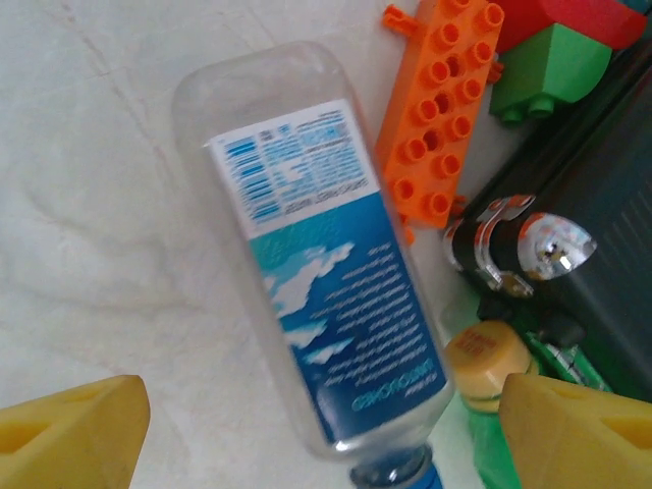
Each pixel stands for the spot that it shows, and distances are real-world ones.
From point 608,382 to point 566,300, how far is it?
0.150 feet

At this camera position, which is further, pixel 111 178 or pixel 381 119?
pixel 381 119

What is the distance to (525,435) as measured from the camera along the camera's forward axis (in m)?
0.084

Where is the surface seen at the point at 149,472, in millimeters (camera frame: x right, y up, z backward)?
(-63, -83, -146)

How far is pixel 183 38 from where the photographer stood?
0.147m

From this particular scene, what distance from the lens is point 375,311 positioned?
0.111m

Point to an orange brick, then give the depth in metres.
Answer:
(439, 113), 0.157 metres

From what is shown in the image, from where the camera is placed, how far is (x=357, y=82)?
0.167 m

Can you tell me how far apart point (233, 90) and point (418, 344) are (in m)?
0.089

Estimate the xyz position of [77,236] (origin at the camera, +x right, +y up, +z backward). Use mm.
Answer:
(-84, 3, -138)

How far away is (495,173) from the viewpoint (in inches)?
7.33

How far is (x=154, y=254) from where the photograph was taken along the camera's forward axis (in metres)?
0.145

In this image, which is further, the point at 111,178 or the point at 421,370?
the point at 111,178

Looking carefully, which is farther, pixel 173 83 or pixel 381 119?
pixel 381 119

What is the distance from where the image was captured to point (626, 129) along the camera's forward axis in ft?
0.430

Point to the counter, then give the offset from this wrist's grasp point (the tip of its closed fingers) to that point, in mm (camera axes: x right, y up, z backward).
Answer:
[102, 205], offset (-77, 49, -47)

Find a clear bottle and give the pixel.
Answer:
(315, 296)

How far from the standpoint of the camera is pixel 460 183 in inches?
7.09

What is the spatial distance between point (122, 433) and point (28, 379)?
7.8 centimetres

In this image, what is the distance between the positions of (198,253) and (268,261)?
0.056 meters
